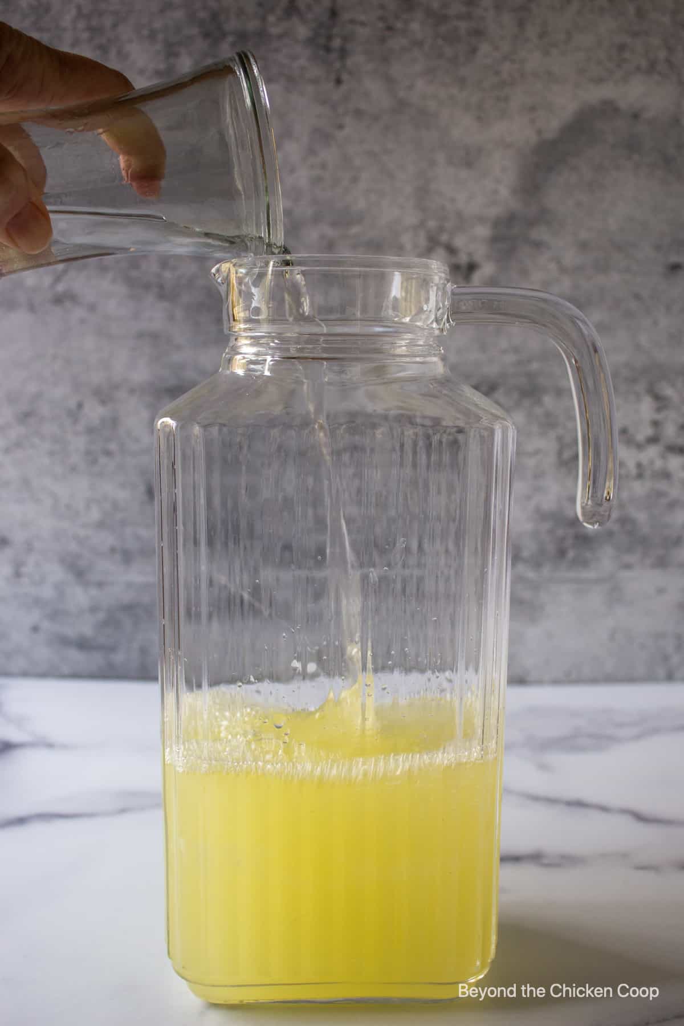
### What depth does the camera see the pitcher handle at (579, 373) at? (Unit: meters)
0.529 m

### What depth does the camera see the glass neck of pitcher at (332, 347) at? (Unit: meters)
0.504 m

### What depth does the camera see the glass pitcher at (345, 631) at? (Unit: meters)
0.509 m

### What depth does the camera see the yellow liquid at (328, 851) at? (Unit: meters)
0.503 m

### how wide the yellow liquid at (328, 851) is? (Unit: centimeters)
10.8 cm

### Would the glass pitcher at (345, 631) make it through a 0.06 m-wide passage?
no

